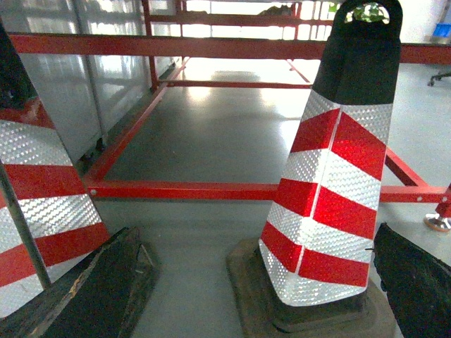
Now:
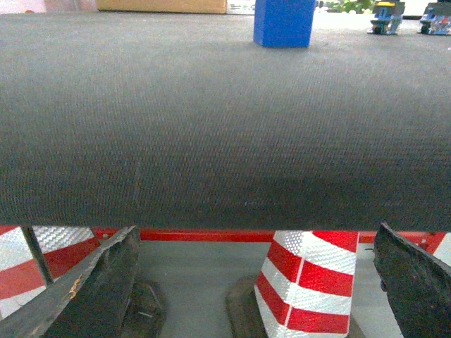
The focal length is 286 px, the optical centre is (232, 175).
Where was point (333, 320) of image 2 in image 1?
[351, 269]
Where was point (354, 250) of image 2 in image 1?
[379, 178]
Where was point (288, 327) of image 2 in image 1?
[300, 274]
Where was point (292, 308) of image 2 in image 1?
[305, 250]
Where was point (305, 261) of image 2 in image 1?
[321, 187]
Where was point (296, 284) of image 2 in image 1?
[310, 218]
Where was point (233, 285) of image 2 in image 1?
[235, 245]
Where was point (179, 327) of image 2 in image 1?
[173, 286]
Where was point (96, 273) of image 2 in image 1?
on the gripper
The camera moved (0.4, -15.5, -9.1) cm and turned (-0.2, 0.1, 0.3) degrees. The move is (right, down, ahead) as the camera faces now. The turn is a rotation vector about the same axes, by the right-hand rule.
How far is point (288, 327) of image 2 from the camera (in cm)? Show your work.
In image 1: (300, 274)
Lens distortion: small
Without the rotation = (300, 274) rotated by (0.2, -0.1, -0.3) degrees = (300, 272)
Disparity in y = 272 − 327 = -55 px
Pixels from centre = 272 − 175 = 97 px
Depth = (focal length × move down − pixels from centre × move ahead) ÷ disparity = (286 × (-15.5) − 97 × (-9.1)) ÷ (-55) = (-4433 − (-882.7)) ÷ (-55) = -3550.3 ÷ (-55) = 64.6 cm
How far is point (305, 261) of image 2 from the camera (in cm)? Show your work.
In image 1: (321, 187)
Lens distortion: small
Without the rotation = (321, 187) rotated by (0.2, -0.1, -0.3) degrees = (320, 186)
Disparity in y = 186 − 261 = -75 px
Pixels from centre = 186 − 175 = 11 px
Depth = (focal length × move down − pixels from centre × move ahead) ÷ disparity = (286 × (-15.5) − 11 × (-9.1)) ÷ (-75) = (-4433 − (-100.1)) ÷ (-75) = -4332.9 ÷ (-75) = 57.8 cm
